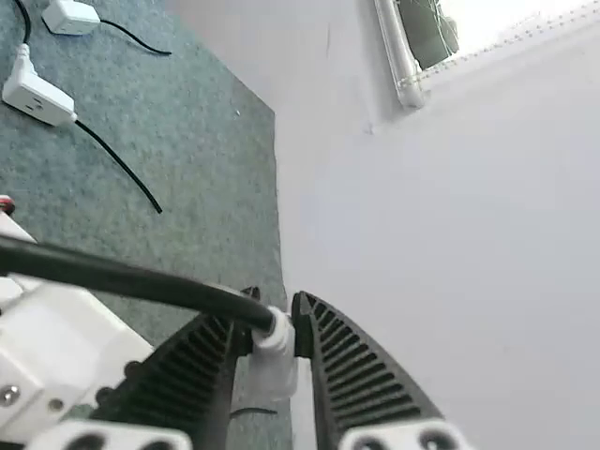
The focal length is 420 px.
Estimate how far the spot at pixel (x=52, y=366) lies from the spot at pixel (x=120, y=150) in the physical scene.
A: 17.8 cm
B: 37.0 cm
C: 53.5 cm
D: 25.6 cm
B
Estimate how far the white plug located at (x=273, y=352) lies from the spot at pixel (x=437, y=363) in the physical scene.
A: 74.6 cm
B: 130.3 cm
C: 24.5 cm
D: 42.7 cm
D
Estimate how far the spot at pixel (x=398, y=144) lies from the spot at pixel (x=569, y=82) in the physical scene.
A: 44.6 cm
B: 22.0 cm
B
